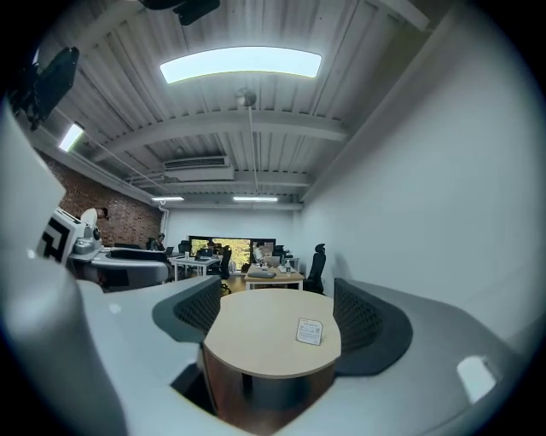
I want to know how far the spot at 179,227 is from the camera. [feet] 14.1 feet.
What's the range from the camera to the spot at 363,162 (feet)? 4.6 feet.
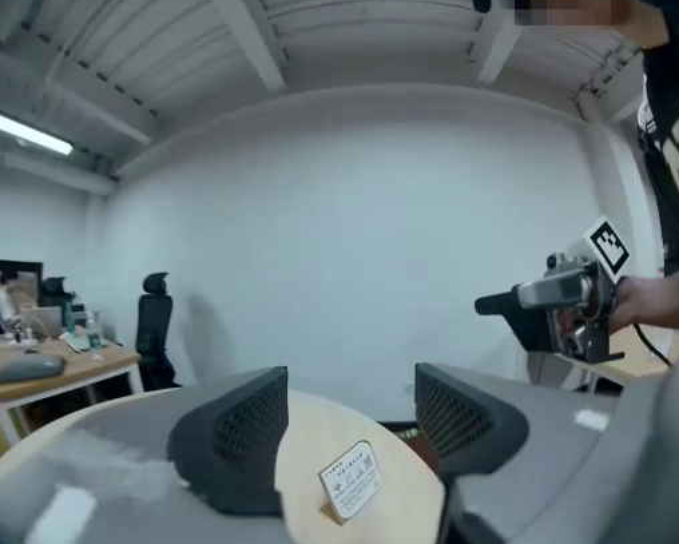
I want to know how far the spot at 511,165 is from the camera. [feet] 3.5 feet.
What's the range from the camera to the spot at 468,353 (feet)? 3.7 feet.
